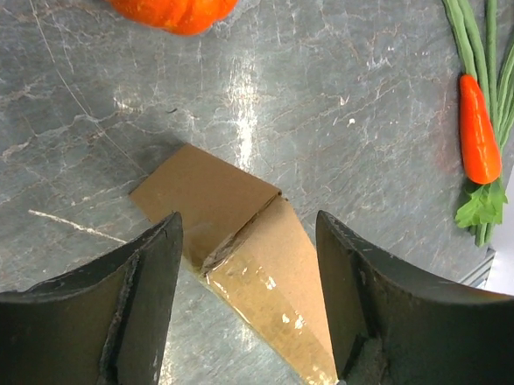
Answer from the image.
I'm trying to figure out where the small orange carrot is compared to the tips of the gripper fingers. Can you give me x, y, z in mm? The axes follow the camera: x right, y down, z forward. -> [286, -75, 279]
